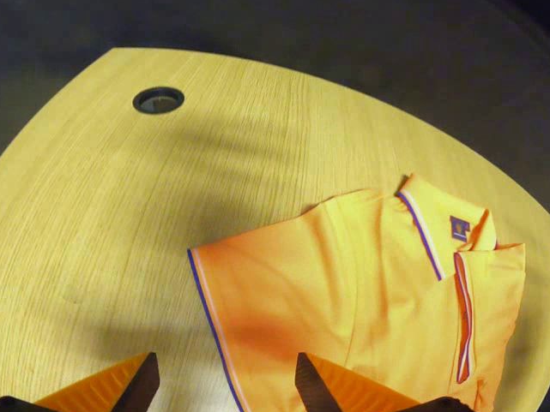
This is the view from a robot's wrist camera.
the point at [219, 71] camera depth: 0.324 metres.
the point at [123, 365]/the point at [423, 196] closer to camera: The point at [123, 365].
viewer distance to the point at [244, 55]: 0.341 metres.
the point at [3, 186] depth (from camera): 0.167 metres.
depth at the point at [117, 56]: 0.306 metres.
